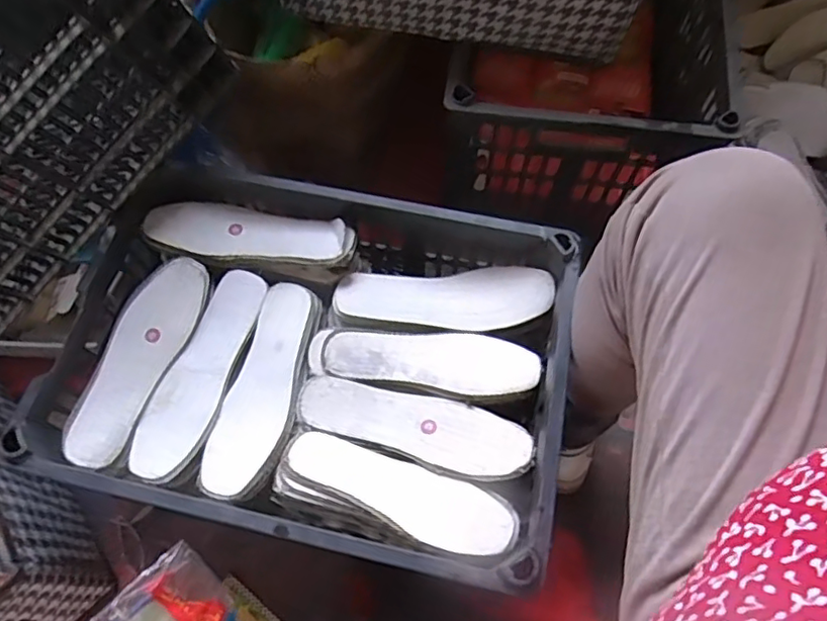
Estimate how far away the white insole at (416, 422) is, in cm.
57.5
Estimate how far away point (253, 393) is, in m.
0.591
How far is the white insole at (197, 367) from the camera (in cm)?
60.2
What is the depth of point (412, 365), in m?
0.610
